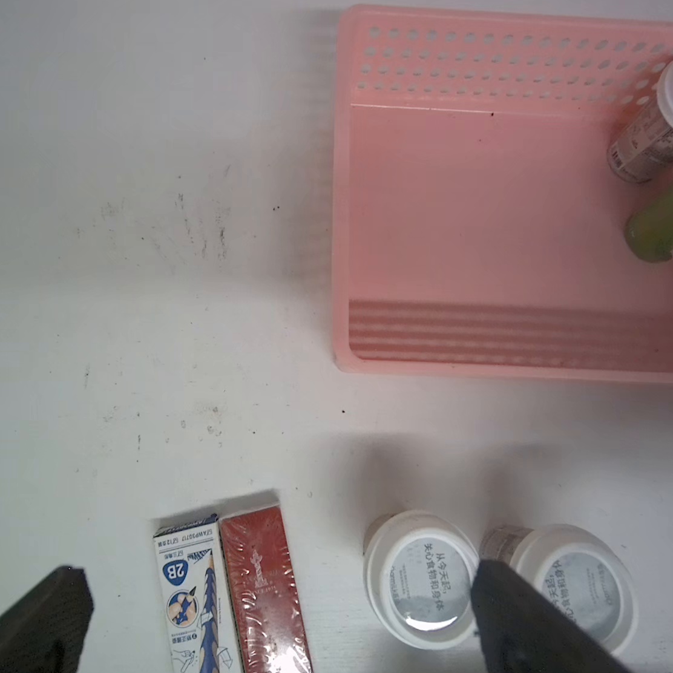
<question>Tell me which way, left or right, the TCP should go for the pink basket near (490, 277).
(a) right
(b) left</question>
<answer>a</answer>
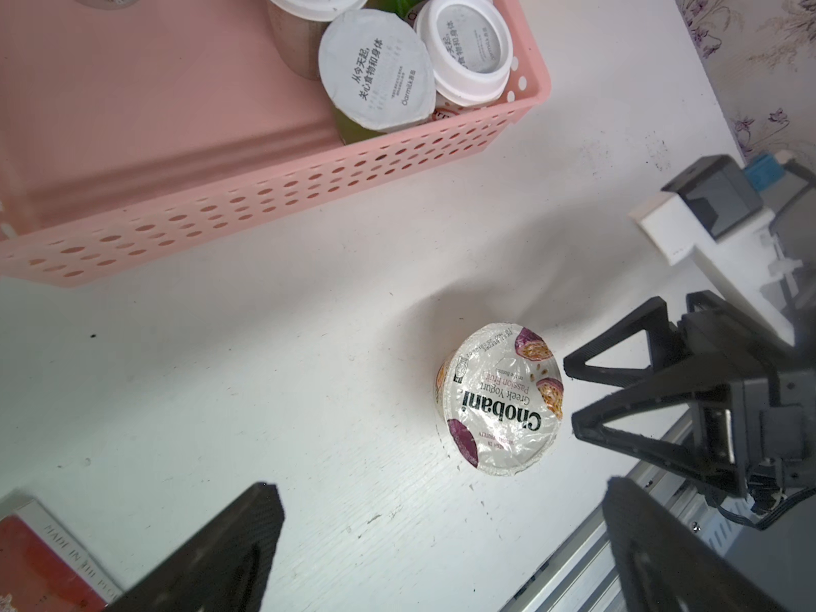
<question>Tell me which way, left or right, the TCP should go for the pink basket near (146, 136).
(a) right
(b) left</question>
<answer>b</answer>
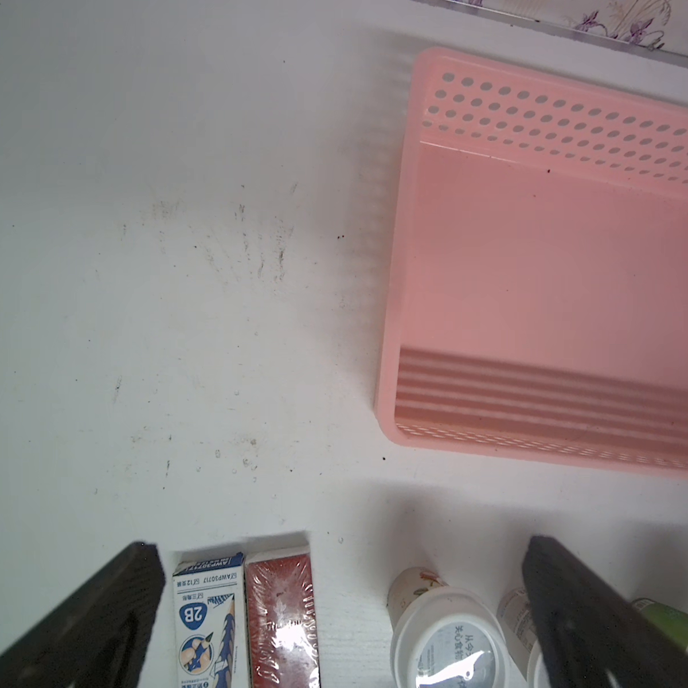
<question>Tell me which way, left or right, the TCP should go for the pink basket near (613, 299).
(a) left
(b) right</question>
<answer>b</answer>
